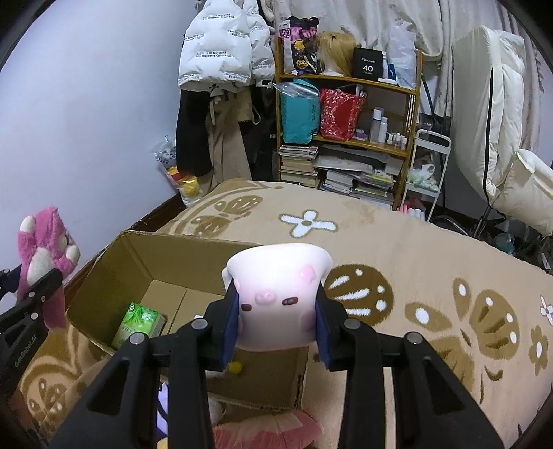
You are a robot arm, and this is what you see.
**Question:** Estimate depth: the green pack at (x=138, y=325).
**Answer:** 20.6 cm.

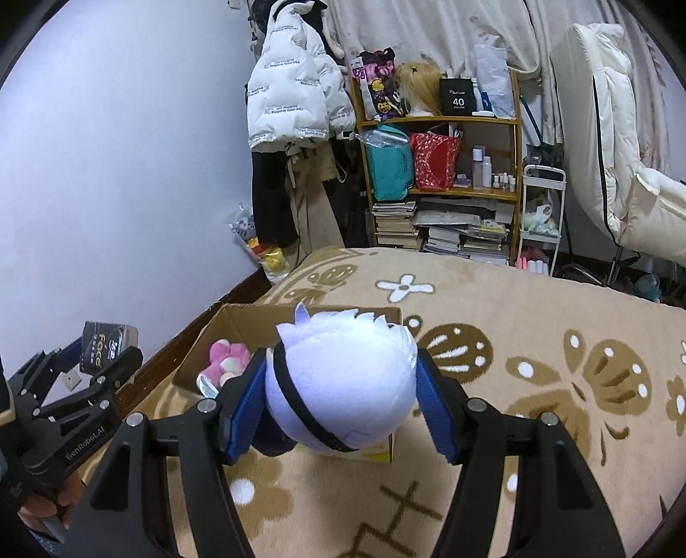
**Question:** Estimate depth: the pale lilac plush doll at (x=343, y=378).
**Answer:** 9.0 cm.

